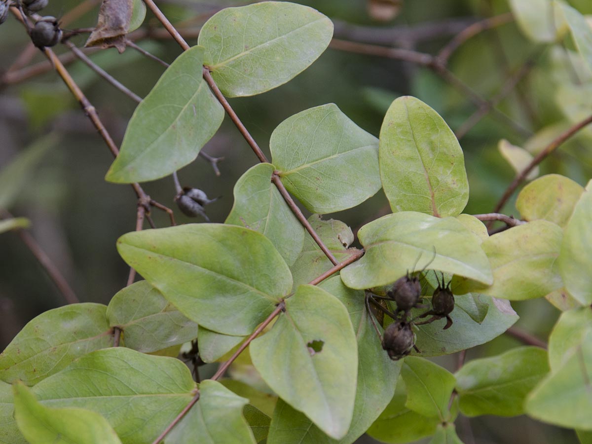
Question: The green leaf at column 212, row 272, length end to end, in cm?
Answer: 5.0

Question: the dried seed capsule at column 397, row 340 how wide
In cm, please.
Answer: 0.9

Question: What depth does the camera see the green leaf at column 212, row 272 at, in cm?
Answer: 23.8

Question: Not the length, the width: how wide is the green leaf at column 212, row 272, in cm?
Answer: 2.9

